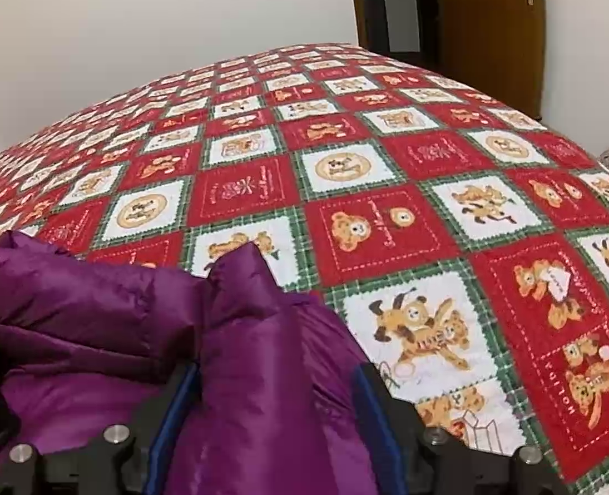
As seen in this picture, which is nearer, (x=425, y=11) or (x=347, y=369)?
(x=347, y=369)

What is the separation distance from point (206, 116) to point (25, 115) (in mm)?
1601

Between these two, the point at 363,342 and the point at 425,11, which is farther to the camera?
the point at 425,11

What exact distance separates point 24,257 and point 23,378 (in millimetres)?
50

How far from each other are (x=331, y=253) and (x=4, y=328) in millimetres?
189

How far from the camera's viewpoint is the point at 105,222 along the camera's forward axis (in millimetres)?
287

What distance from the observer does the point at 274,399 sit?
0.076 m

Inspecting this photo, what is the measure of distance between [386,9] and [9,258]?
3963 millimetres

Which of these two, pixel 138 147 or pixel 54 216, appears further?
pixel 138 147

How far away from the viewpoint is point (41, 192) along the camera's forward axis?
402 mm

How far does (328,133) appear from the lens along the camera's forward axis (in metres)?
0.365

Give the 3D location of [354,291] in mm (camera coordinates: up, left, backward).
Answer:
(-25, -29, -194)

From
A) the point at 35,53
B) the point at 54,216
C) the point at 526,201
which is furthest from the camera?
the point at 35,53

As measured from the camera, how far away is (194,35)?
1456 millimetres

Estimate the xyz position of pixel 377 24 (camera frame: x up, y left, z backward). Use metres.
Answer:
(2.321, -0.798, -2.931)

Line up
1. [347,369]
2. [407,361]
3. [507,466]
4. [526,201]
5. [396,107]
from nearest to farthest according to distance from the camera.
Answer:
1. [507,466]
2. [347,369]
3. [407,361]
4. [526,201]
5. [396,107]

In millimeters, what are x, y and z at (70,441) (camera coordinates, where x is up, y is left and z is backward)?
(-61, 74, -76)

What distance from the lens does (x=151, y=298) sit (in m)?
0.105

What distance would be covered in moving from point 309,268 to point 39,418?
17.0 cm

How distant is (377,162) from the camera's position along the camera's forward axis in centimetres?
30.5

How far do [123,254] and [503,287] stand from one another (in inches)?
10.85

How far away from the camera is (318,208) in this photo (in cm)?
26.1

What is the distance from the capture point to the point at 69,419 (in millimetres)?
82
